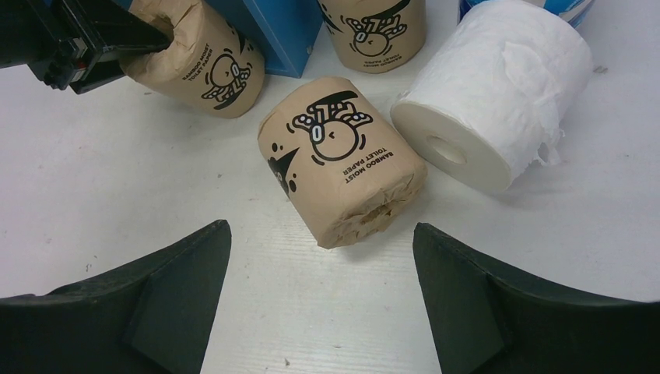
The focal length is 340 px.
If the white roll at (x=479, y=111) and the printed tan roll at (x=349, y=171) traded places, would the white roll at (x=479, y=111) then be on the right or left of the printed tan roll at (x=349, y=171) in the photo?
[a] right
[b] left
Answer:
[b]
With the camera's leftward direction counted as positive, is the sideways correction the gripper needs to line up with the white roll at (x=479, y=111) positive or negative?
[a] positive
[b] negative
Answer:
[b]
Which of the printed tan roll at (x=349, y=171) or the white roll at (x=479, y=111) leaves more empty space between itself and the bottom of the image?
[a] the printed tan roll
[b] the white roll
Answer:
[b]
